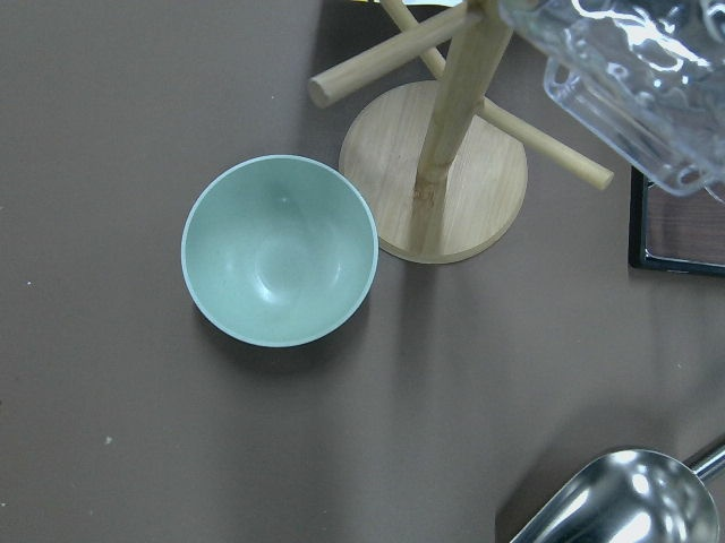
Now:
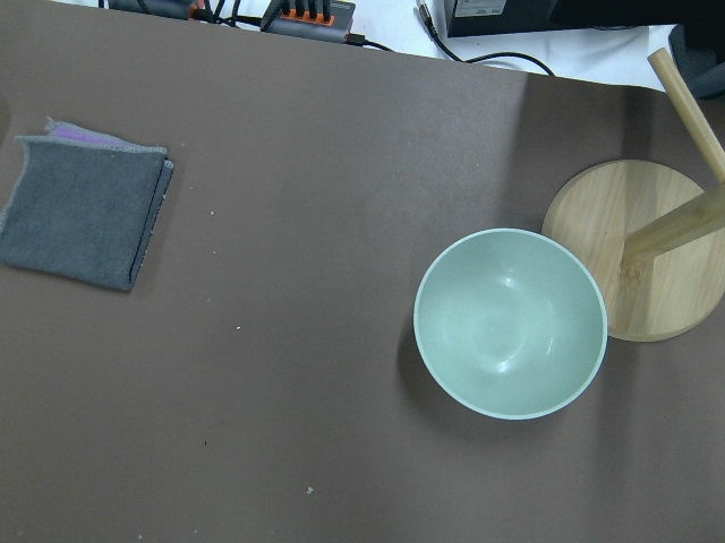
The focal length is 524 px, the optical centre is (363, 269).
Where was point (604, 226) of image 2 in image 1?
[397, 150]
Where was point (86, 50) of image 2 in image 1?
out of view
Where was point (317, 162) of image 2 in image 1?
[107, 107]
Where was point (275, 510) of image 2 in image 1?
[74, 463]
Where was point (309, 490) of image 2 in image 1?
[108, 440]
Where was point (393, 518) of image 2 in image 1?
[194, 460]
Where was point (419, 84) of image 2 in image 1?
[212, 19]
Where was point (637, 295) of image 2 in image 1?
[430, 217]
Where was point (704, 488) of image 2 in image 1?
[502, 402]
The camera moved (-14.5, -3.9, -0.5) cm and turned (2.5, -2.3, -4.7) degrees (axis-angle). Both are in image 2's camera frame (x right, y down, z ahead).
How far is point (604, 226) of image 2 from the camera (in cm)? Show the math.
Same point in image 1: (397, 150)
Lens distortion: small
With the camera's turn undone = (397, 150) rotated by (-2.5, 2.3, 4.7) degrees = (426, 177)
Disparity in x = 426 − 604 = -178 px
Pixels from centre = 426 − 363 = 63 px
Depth = (focal length × move right − pixels from centre × move ahead) ÷ disparity = (524 × (-14.5) − 63 × (-0.5)) ÷ (-178) = (-7598 − (-31.5)) ÷ (-178) = -7566.5 ÷ (-178) = 42.5 cm
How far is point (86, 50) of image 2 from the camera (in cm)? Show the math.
Same point in image 1: out of view, so can't triangulate
Estimated depth ≈ 48.6 cm
